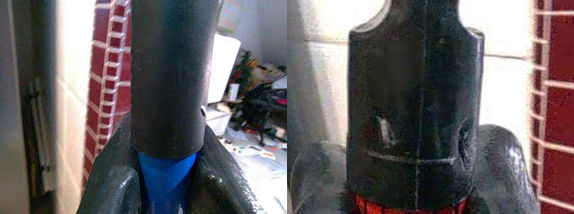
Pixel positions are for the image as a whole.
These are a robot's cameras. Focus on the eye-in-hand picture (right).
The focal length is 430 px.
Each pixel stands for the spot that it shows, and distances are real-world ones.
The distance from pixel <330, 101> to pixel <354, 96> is 48.4 cm.
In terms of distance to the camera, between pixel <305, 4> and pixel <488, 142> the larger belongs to pixel <305, 4>.
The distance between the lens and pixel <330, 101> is 53.9 cm.
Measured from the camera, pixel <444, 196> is 7.1 cm away.
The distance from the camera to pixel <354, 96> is 6.9 cm.
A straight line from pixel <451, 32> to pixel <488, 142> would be 3.3 cm long.
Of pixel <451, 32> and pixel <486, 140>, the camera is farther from pixel <486, 140>.
